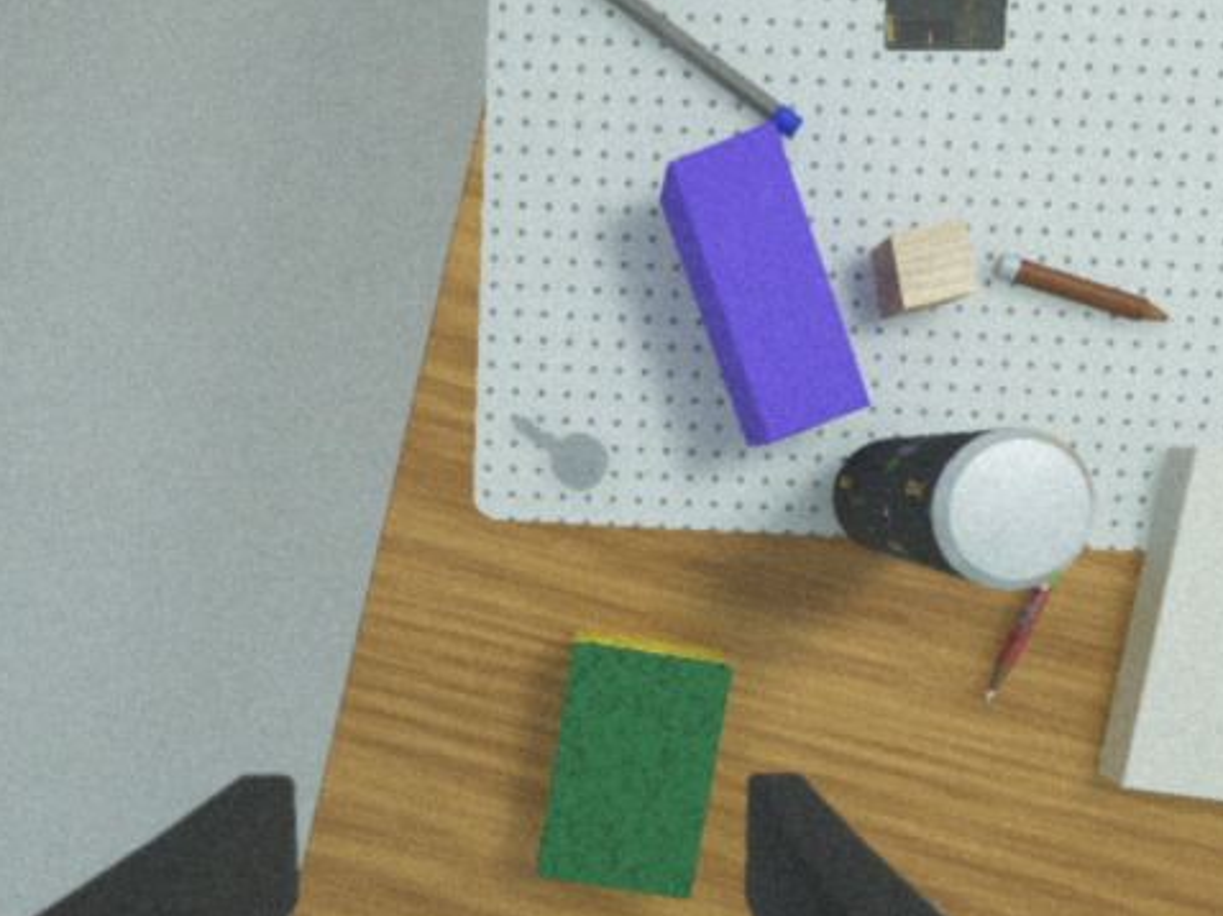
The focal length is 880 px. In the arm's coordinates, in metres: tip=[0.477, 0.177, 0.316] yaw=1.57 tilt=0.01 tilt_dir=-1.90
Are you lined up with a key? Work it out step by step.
Key: pixel (569, 454)
Where the gripper would land: (576, 573)
Offset right in the image: about -0.003 m
Offset up in the image: about 0.057 m
Image right, in the arm's axes = (cos(yaw), sin(yaw)) = (cos(1.57), sin(1.57)) = (0.001, 1.000)
Image up, in the arm's axes = (-sin(yaw), cos(yaw)) = (-1.000, 0.001)
Move = offset right * image right + offset up * image up = -0.003 * (0.001, 1.000) + 0.057 * (-1.000, 0.001) = (-0.057, -0.003) m
New position = tip + move = (0.477, 0.177) + (-0.057, -0.003) = (0.420, 0.174) m
Distance to move = sqrt((-0.057)^2 + (-0.003)^2) = 0.057 m
Lined up (within 0.02 m)? 0.057 >= 0.02, so no
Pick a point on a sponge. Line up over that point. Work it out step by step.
Sponge: pixel (633, 763)
Where the gripper would land: (576, 573)
Offset right in the image: about 0.025 m
Offset up in the image: about -0.083 m
Image right, in the arm's axes = (cos(yaw), sin(yaw)) = (cos(1.57), sin(1.57)) = (0.001, 1.000)
Image up, in the arm's axes = (-sin(yaw), cos(yaw)) = (-1.000, 0.001)
Move = offset right * image right + offset up * image up = 0.025 * (0.001, 1.000) + (-0.083) * (-1.000, 0.001) = (0.083, 0.025) m
New position = tip + move = (0.477, 0.177) + (0.083, 0.025) = (0.560, 0.202) m
Distance to move = sqrt(0.083^2 + 0.025^2) = 0.087 m
Lined up to begin with (within 0.02 m)? 0.087 >= 0.02, so no
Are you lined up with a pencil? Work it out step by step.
Pencil: pixel (1019, 633)
Where the gripper would land: (576, 573)
Offset right in the image: about 0.208 m
Offset up in the image: about -0.028 m
Image right, in the arm's axes = (cos(yaw), sin(yaw)) = (cos(1.57), sin(1.57)) = (0.001, 1.000)
Image up, in the arm's axes = (-sin(yaw), cos(yaw)) = (-1.000, 0.001)
Move = offset right * image right + offset up * image up = 0.208 * (0.001, 1.000) + (-0.028) * (-1.000, 0.001) = (0.028, 0.208) m
New position = tip + move = (0.477, 0.177) + (0.028, 0.208) = (0.505, 0.385) m
Distance to move = sqrt(0.028^2 + 0.208^2) = 0.210 m
Lined up (within 0.02 m)? 0.210 >= 0.02, so no
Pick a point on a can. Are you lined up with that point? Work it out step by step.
Can: pixel (970, 502)
Where the gripper would land: (576, 573)
Offset right in the image: about 0.130 m
Offset up in the image: about 0.039 m
Image right, in the arm's axes = (cos(yaw), sin(yaw)) = (cos(1.57), sin(1.57)) = (0.001, 1.000)
Image up, in the arm's axes = (-sin(yaw), cos(yaw)) = (-1.000, 0.001)
Move = offset right * image right + offset up * image up = 0.130 * (0.001, 1.000) + 0.039 * (-1.000, 0.001) = (-0.039, 0.130) m
New position = tip + move = (0.477, 0.177) + (-0.039, 0.130) = (0.438, 0.307) m
Distance to move = sqrt((-0.039)^2 + 0.130^2) = 0.136 m
Lined up (within 0.02 m)? 0.136 >= 0.02, so no
